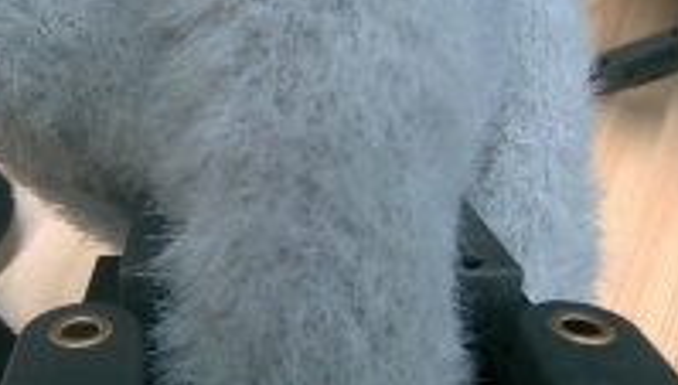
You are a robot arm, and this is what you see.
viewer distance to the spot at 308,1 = 8.2 cm
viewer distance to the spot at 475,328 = 8.6 cm
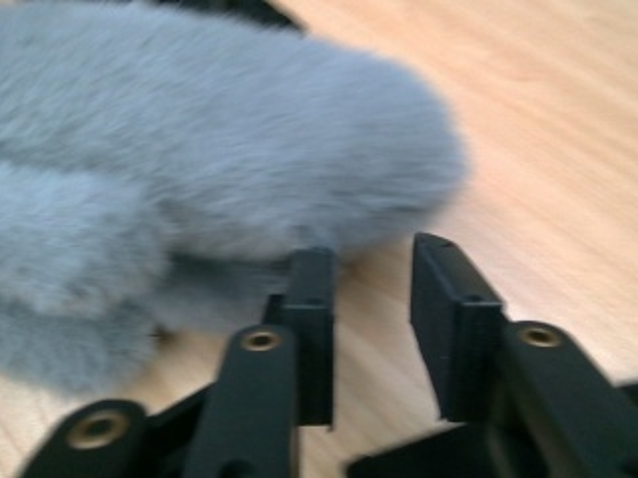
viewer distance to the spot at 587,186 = 16.5 cm
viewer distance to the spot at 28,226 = 10.4 cm
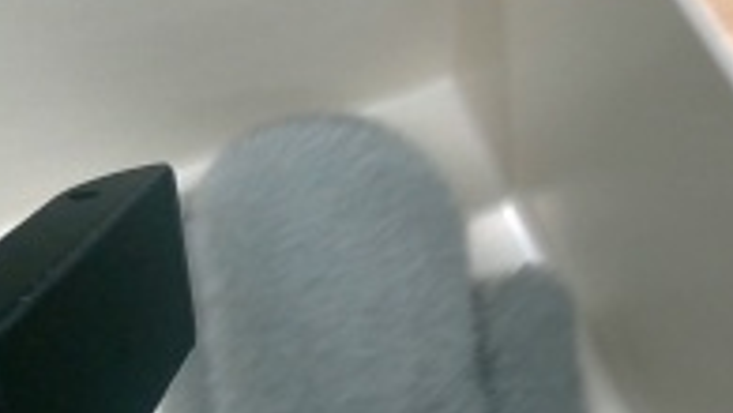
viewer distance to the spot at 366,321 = 22.1 cm
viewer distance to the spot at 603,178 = 22.2 cm
